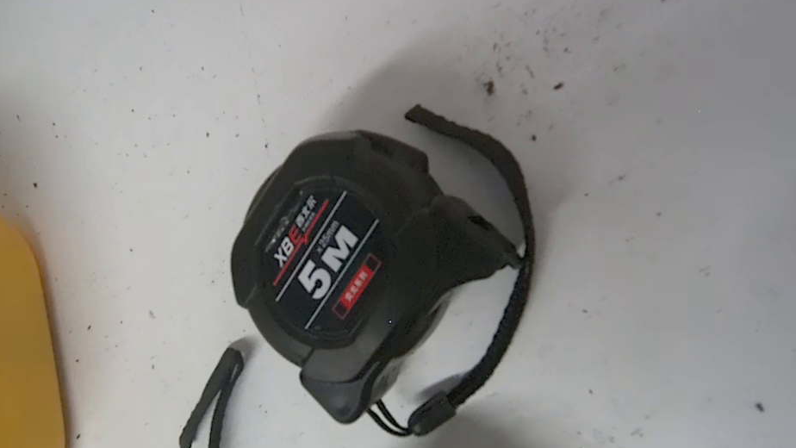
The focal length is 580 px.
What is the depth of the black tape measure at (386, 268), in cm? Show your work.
True span ≈ 8.7 cm
Opposite edges: (293, 361), (506, 149)
Span in pixels = √((506 - 293)² + (361 - 149)²) = 301 px
Depth = focal length · true span / span in pixels = 580 · 8.7 / 301 = 16.8 cm
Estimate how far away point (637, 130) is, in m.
0.165
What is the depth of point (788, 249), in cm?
14.9
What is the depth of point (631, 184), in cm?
16.6
